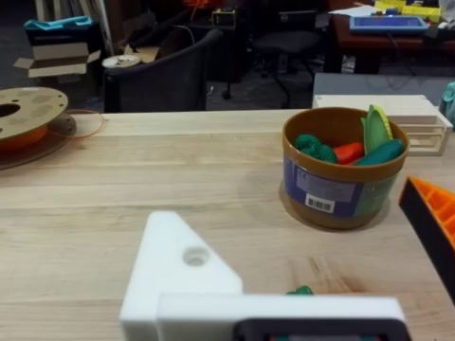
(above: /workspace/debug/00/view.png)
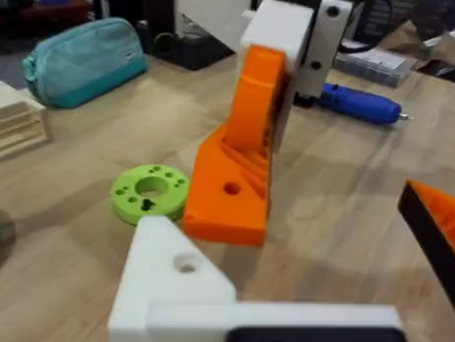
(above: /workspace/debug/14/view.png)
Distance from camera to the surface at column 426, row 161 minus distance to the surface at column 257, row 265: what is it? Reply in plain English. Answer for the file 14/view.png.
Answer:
Relative to the surface at column 257, row 265, the surface at column 426, row 161 is further back by 0.18 m.
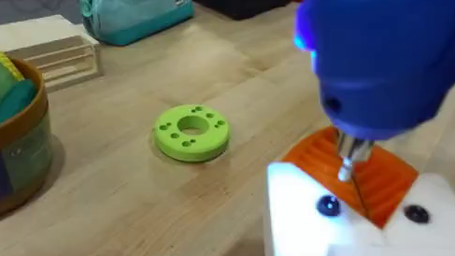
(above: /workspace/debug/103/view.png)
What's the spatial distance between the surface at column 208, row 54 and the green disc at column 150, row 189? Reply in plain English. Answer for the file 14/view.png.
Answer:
The actual distance between the surface at column 208, row 54 and the green disc at column 150, row 189 is close to 0.42 m.
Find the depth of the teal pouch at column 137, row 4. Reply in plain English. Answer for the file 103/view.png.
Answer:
The teal pouch at column 137, row 4 sits 0.59 m from the camera.
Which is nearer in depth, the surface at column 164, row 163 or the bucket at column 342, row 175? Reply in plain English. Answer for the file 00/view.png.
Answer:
Between the surface at column 164, row 163 and the bucket at column 342, row 175, the one closer to the camera is the bucket at column 342, row 175.
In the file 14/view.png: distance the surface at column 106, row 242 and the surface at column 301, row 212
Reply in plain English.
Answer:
The Euclidean distance from the surface at column 106, row 242 to the surface at column 301, row 212 measures 0.22 m.
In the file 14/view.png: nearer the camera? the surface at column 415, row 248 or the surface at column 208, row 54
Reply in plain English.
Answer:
Between the surface at column 415, row 248 and the surface at column 208, row 54, the one that comes first in depth is the surface at column 415, row 248.
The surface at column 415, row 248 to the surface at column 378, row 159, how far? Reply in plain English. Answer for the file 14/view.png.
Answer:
Straight-line distance, the surface at column 415, row 248 to the surface at column 378, row 159: 0.17 m.
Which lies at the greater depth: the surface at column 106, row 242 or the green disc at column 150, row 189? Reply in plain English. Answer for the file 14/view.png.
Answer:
Of the two, the surface at column 106, row 242 and the green disc at column 150, row 189, the farther is the green disc at column 150, row 189.
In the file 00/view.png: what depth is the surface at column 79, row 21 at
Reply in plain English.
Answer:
From the look of it, the surface at column 79, row 21 is 2.91 m from the camera.
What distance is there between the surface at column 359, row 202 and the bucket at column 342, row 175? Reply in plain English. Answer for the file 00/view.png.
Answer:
The distance from the surface at column 359, row 202 to the bucket at column 342, row 175 is 0.04 m.
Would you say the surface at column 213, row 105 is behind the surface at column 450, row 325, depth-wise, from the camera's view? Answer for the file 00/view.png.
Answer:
Yes.
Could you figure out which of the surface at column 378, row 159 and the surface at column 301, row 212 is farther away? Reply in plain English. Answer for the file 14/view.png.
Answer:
Comparing the surface at column 378, row 159 with the surface at column 301, row 212, the object at greater depth is the surface at column 378, row 159.
